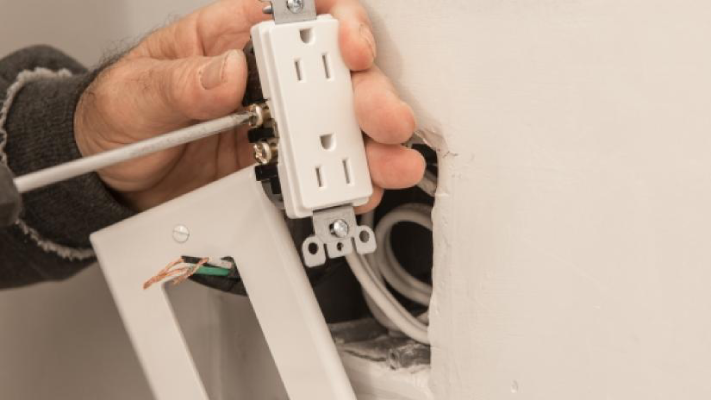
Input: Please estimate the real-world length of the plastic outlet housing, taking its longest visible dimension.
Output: 6.6 cm
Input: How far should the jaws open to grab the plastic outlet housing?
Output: 2.8 cm
